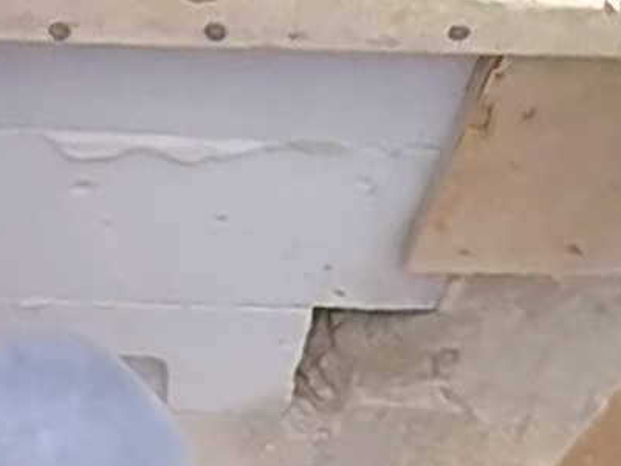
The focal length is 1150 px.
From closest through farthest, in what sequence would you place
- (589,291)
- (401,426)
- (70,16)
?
(70,16) < (589,291) < (401,426)

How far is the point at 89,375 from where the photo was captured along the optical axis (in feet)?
1.188

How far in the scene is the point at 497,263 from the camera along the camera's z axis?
2.411 feet

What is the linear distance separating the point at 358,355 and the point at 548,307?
154mm

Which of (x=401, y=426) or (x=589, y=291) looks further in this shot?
(x=401, y=426)

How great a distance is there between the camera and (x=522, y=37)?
1.678 ft

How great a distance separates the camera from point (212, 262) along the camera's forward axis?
751 millimetres

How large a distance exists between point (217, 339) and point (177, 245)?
138mm

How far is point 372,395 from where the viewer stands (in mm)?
935

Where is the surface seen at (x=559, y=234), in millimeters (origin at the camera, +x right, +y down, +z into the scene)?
(148, 2, 698)

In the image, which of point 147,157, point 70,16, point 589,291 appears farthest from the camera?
point 589,291

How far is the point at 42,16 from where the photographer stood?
0.494m

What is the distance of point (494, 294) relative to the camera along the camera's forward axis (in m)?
0.791

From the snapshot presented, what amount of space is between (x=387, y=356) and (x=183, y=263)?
0.671 feet

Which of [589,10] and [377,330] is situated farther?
[377,330]

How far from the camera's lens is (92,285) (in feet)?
2.561

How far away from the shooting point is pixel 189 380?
35.79 inches

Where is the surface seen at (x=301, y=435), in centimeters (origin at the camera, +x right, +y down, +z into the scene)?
(-0.8, 17.9, 100.9)

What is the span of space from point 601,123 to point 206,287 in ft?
0.968

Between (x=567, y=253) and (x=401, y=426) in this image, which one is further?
(x=401, y=426)

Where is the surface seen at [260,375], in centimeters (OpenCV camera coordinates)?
(-3.9, 11.2, 89.7)

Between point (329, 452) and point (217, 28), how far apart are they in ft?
2.014

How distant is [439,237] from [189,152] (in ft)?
0.531
